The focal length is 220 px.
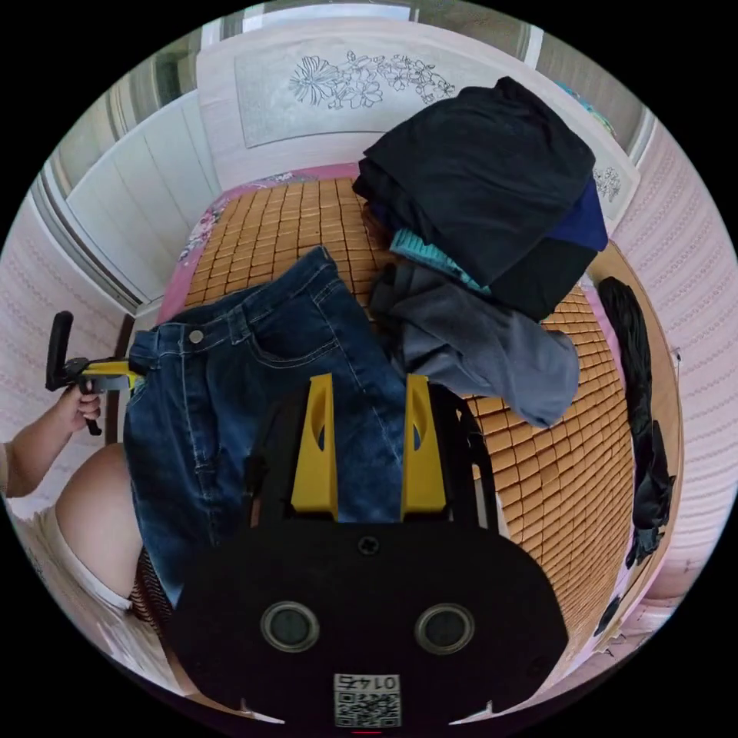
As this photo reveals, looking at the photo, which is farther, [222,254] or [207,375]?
[222,254]

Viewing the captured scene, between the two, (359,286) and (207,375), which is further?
(359,286)

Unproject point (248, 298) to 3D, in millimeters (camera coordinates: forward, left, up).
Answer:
(240, 156, 98)

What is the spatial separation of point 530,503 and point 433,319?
10.46 inches

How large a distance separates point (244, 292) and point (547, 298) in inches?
15.70

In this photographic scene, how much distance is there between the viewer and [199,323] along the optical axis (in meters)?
0.234

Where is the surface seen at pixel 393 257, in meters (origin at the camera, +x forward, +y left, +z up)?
(0.297, -0.034, 0.178)

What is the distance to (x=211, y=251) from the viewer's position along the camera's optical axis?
297mm

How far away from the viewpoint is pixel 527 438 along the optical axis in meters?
0.231

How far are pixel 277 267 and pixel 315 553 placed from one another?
13.53 inches

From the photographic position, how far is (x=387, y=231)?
0.747 ft

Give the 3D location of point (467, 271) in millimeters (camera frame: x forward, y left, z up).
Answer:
(206, -107, 113)

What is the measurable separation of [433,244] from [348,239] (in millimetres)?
166

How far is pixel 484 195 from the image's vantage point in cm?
15.3

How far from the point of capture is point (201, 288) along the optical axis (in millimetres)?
269

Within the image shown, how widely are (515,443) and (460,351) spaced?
0.480ft

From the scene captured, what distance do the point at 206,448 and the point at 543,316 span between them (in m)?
0.442

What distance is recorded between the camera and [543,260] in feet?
0.597

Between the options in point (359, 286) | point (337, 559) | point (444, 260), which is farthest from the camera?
point (359, 286)

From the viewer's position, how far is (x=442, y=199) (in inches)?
6.43

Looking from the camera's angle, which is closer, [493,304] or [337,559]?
[337,559]

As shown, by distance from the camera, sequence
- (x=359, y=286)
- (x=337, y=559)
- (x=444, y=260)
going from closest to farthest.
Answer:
(x=337, y=559) → (x=444, y=260) → (x=359, y=286)

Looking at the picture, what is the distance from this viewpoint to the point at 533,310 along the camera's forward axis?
0.219 meters
